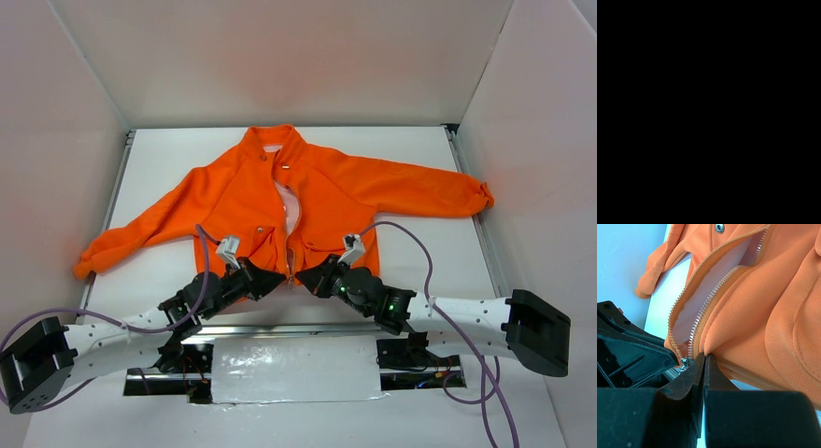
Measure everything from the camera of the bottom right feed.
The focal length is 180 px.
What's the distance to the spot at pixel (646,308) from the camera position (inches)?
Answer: 27.3 inches or so.
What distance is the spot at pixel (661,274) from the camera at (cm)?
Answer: Close to 61.4 centimetres.
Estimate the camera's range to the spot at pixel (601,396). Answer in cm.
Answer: The depth is 3.4 centimetres.
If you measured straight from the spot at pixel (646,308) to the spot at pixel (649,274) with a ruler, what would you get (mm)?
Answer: Best guess: 152 millimetres.
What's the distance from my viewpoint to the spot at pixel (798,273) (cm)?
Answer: The camera is 14.9 centimetres from the spot at pixel (798,273).
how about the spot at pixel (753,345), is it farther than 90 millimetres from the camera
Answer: yes
